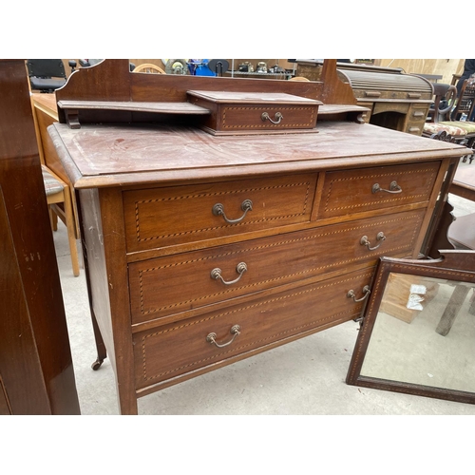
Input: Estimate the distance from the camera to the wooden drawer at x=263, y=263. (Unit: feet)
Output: About 4.9 feet
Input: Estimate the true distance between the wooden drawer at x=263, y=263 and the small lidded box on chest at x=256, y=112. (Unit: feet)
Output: About 1.5 feet
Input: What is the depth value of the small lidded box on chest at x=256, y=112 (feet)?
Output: About 5.2 feet
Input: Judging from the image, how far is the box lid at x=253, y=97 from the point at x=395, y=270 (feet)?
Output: About 2.4 feet
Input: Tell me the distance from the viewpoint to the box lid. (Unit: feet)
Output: About 5.3 feet
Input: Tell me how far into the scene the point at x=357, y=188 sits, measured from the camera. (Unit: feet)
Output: About 5.1 feet
